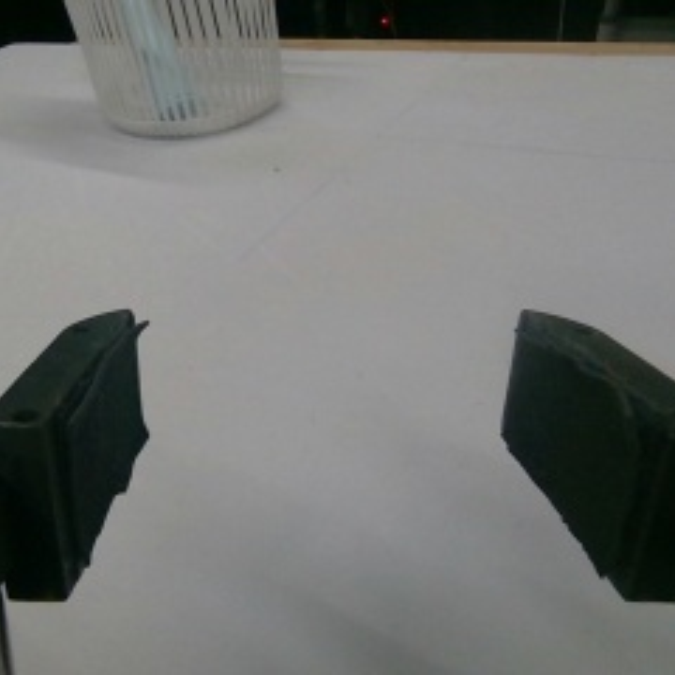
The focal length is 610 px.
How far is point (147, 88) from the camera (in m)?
0.35
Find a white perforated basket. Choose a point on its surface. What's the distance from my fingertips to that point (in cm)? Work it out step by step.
Where the fingertips would meet: pixel (323, 373), depth ≈ 11.2 cm
White perforated basket: pixel (181, 54), depth ≈ 33.1 cm
Ahead = object depth - fingertip depth = 33.1 - 11.2 = 21.9 cm
Right of the fingertips ≈ -6.0 cm
Down from the fingertips ≈ -16.0 cm
Total distance = sqrt(ahead^2 + right^2 + down^2) = sqrt(21.9^2 + (-6.0)^2 + (-16.0)^2) = 27.8 cm
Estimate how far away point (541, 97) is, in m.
0.34
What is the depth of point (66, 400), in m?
0.07
